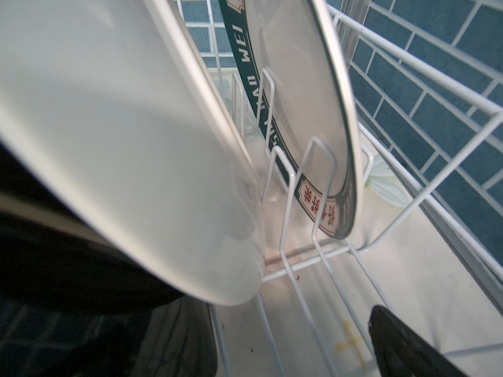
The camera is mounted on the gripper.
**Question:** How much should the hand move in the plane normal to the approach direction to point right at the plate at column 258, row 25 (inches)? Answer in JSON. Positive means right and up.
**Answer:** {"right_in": 0.0, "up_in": 4.7}

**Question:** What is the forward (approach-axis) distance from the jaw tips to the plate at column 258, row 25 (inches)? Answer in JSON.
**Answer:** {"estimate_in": 4.1}

